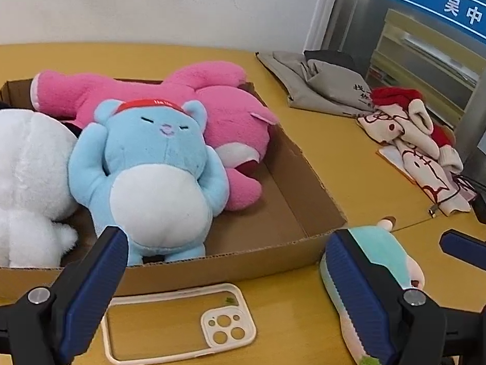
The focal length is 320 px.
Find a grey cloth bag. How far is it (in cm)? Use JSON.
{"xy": [288, 65], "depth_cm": 89.6}
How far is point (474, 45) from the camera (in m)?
0.609
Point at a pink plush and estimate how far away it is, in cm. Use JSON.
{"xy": [239, 121], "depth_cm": 42.4}
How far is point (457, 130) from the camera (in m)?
0.691
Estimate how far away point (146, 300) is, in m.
0.291
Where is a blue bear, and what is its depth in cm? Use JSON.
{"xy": [145, 173], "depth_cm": 28.7}
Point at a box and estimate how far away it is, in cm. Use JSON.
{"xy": [282, 233], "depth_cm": 40.3}
